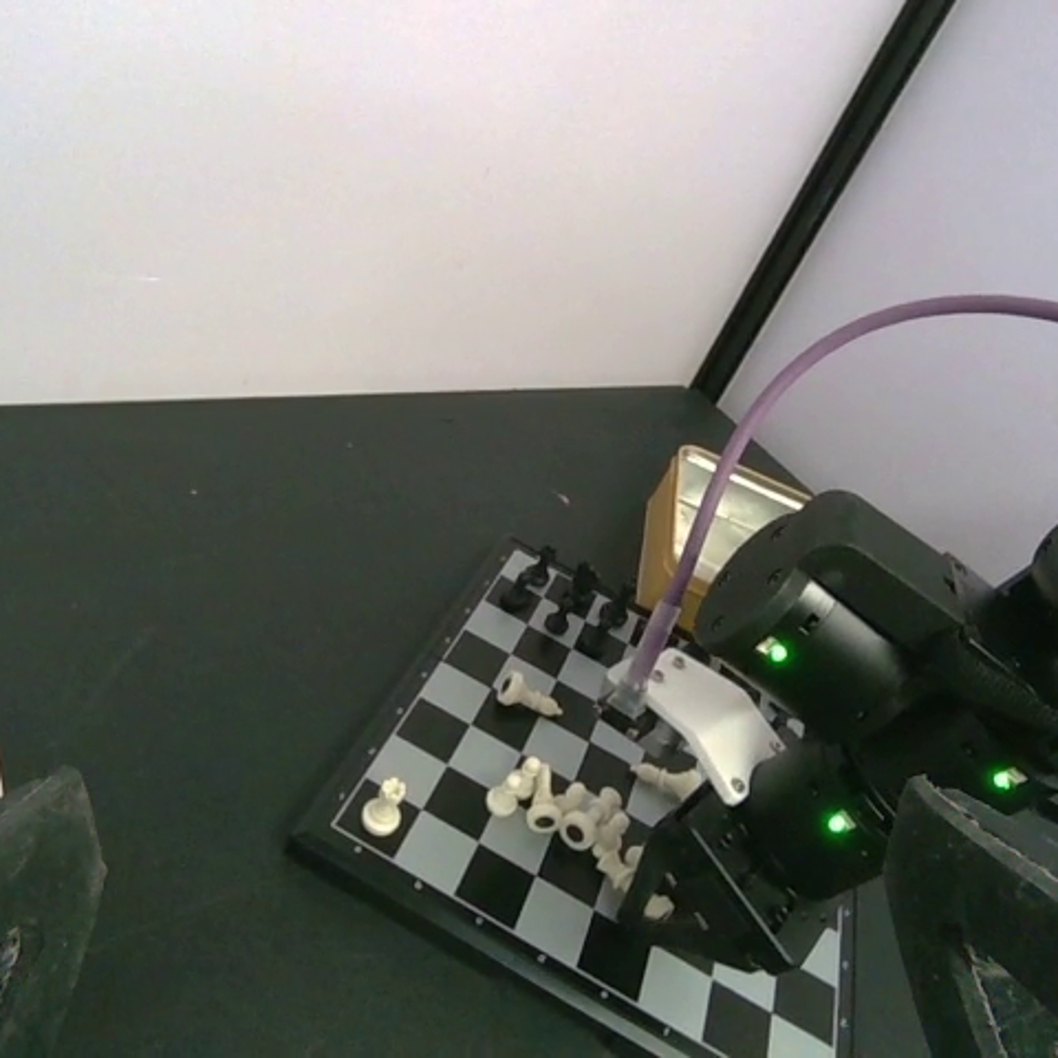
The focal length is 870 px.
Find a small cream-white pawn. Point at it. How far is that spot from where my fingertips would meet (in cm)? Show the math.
Where the fingertips would meet: pixel (497, 832), depth ≈ 9.6 cm
Small cream-white pawn: pixel (583, 821), depth ≈ 42.5 cm
Forward = object depth - fingertip depth = 42.5 - 9.6 = 32.9 cm
Right of the fingertips ≈ 4.4 cm
Down from the fingertips ≈ 10.8 cm
Total distance = √(forward² + right² + down²) = √(32.9² + 4.4² + 10.8²) = 34.9 cm
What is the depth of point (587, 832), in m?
0.42
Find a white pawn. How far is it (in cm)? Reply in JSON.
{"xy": [382, 814], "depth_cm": 39.9}
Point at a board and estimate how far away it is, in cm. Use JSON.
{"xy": [470, 876], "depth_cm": 39.9}
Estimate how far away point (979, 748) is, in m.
0.27
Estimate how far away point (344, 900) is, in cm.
38.7
